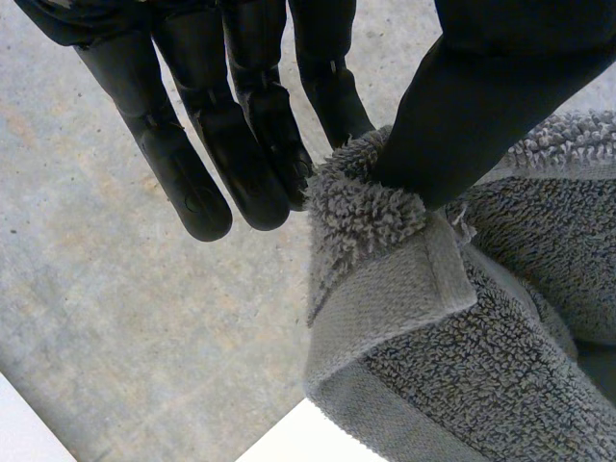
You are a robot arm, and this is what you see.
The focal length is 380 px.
Input: Between the spot at x=242, y=255 and the spot at x=270, y=382, how far is it?
a) 11 cm b) 20 cm c) 6 cm
Output: b
Input: how far away is the spot at x=217, y=423 from the spot at x=80, y=368
a) 69 cm b) 38 cm c) 22 cm
Output: c
Input: Please compute the straight-line distance between the spot at x=372, y=112 and the spot at x=77, y=147.
a) 47 cm b) 95 cm
Output: a
Input: Estimate how far from the lens the spot at x=372, y=112 is.
a) 16 cm b) 8 cm c) 32 cm d) 65 cm
Output: d
Input: Depth to the spot at x=217, y=423, please.
a) 13 cm b) 28 cm c) 57 cm d) 117 cm
Output: c
